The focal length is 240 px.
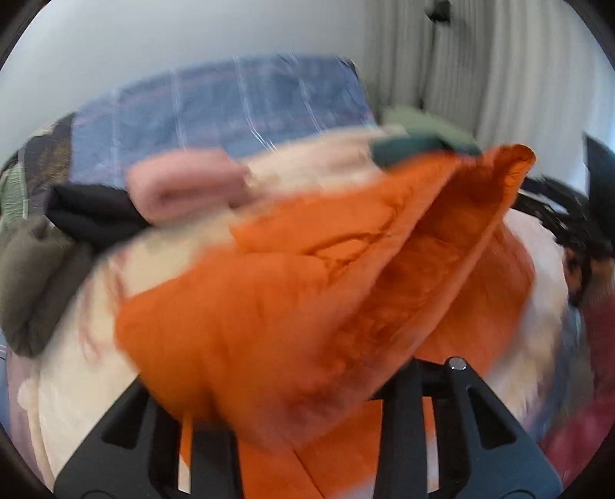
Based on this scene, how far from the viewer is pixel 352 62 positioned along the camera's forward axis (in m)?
1.14

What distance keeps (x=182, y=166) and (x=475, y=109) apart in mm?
1364

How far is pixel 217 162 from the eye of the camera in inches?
15.96

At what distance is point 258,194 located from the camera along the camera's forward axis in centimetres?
45.2

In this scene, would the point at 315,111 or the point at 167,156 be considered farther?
the point at 315,111

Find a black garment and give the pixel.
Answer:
(92, 215)

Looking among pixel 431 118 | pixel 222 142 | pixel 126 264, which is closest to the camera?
pixel 126 264

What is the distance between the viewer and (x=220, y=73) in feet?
2.85

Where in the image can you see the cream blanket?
[77, 365]

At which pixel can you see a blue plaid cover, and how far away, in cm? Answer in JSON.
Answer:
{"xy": [231, 108], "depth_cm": 91.1}

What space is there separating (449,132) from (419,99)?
44.7 centimetres

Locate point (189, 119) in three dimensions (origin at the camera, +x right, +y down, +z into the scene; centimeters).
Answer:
(-52.5, -54.4, 84.1)

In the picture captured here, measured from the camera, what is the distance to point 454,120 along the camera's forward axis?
1.03 metres

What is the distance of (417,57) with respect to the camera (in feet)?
3.38

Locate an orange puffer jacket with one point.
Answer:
(288, 307)

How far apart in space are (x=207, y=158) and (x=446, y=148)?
552mm

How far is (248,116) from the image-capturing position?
3.102ft

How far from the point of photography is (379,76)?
134.7cm

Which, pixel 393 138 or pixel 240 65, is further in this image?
pixel 240 65

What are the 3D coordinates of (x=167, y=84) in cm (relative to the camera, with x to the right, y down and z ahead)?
(-66.1, -74.0, 76.9)

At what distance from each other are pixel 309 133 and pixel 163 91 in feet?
2.46
